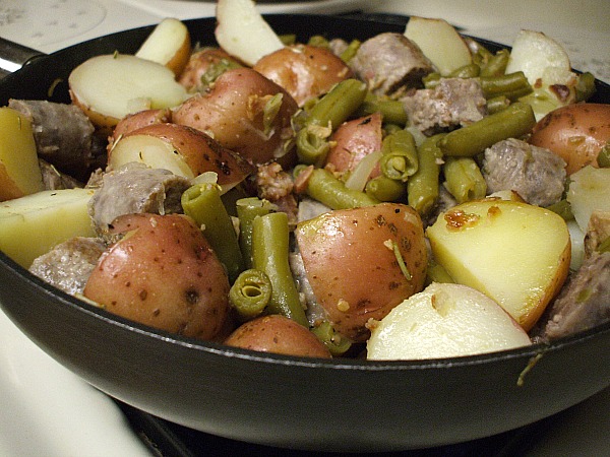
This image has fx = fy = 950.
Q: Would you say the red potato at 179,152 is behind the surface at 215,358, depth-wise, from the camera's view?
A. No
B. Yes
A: B. Yes
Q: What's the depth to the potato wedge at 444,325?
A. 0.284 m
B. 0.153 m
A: A. 0.284 m
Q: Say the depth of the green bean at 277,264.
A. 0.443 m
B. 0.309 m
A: B. 0.309 m
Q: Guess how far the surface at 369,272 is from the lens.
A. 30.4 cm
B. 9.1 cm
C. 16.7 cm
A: A. 30.4 cm
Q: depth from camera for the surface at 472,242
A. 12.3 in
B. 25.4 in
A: A. 12.3 in
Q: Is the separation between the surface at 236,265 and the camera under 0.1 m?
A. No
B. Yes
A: A. No
